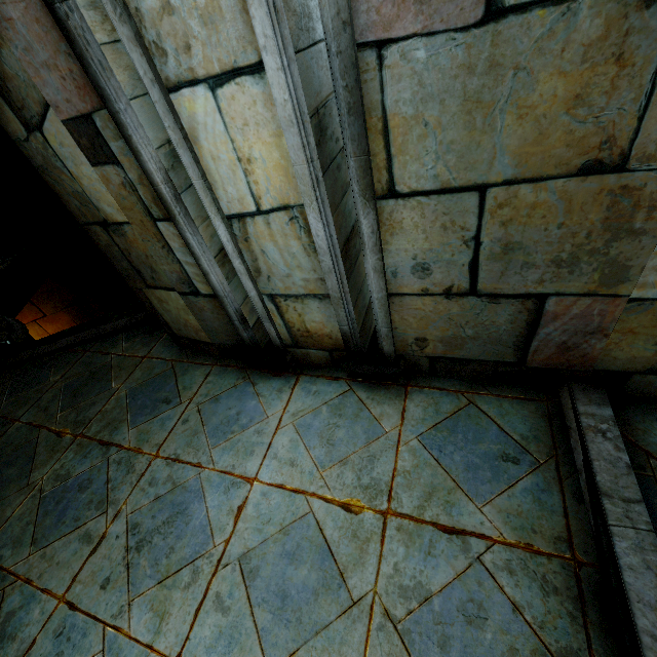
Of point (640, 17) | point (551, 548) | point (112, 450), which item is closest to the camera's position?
point (640, 17)

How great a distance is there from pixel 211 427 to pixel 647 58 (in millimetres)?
3124

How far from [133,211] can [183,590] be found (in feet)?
7.90

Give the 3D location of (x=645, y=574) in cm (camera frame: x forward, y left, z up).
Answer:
(144, -139, -108)

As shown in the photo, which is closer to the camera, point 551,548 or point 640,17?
point 640,17

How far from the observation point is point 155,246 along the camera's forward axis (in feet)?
7.98

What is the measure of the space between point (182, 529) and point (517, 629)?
197 centimetres

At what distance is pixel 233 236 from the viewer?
2135mm

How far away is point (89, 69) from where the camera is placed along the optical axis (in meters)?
1.60

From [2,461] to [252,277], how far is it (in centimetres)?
294

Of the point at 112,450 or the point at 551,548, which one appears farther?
the point at 112,450

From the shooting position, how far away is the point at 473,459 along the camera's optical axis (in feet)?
6.86

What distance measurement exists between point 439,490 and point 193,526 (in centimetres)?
162

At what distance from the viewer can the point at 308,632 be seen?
168 cm

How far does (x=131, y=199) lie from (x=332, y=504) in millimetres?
2376

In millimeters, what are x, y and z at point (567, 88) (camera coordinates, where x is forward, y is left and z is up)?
(1204, -875, 879)

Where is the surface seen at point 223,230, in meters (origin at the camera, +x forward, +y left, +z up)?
(2.08, 0.67, 0.62)

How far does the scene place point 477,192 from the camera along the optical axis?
1.54 m

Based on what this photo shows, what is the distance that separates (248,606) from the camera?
1.81 m

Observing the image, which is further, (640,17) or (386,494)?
(386,494)

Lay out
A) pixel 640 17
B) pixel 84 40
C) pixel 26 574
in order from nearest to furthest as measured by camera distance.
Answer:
pixel 640 17, pixel 84 40, pixel 26 574

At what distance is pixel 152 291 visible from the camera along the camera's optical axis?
2936 mm

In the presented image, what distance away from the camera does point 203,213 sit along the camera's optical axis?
224 centimetres
